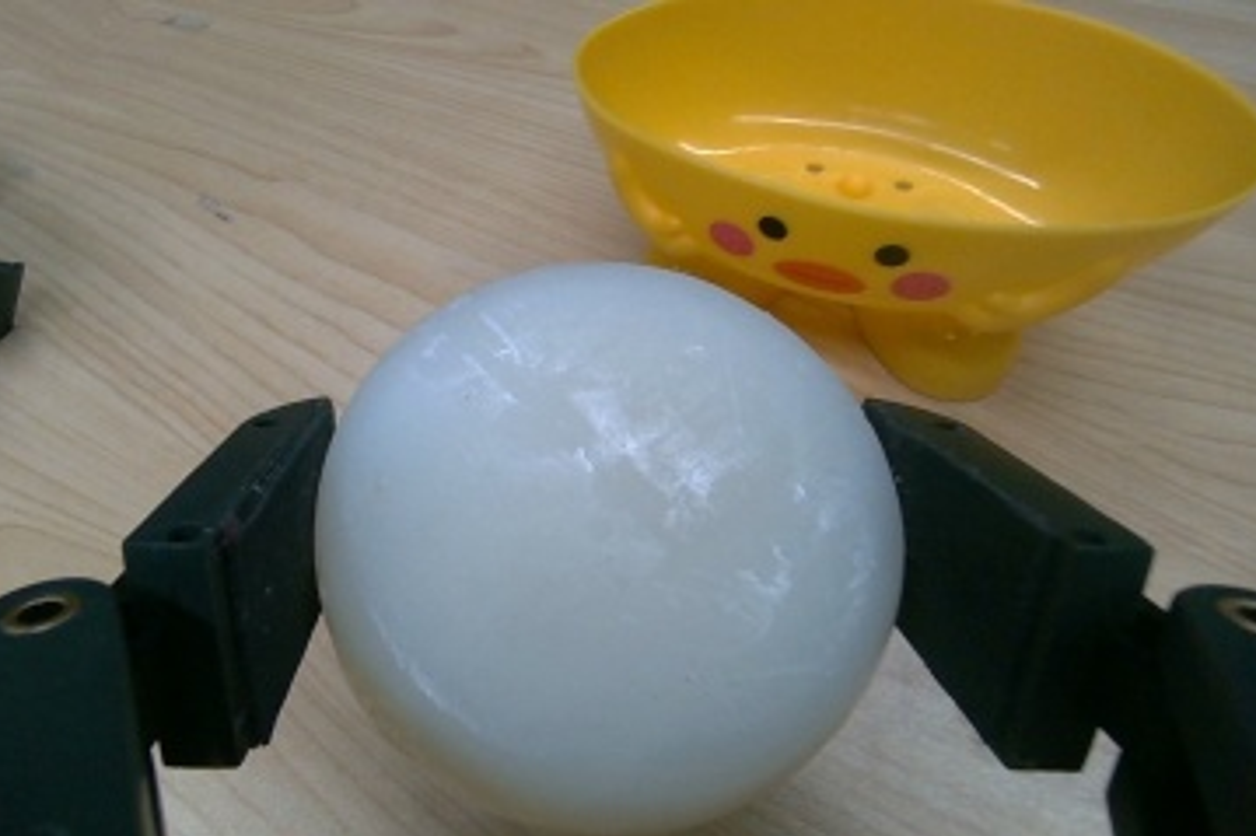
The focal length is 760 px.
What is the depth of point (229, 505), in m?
0.073
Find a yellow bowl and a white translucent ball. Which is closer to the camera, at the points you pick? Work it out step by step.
Yellow bowl: pixel (925, 162), depth ≈ 17.6 cm
White translucent ball: pixel (610, 526), depth ≈ 7.6 cm
Compare the depths: 7.6 < 17.6
Answer: white translucent ball
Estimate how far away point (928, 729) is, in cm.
13.4
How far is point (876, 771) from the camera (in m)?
0.131
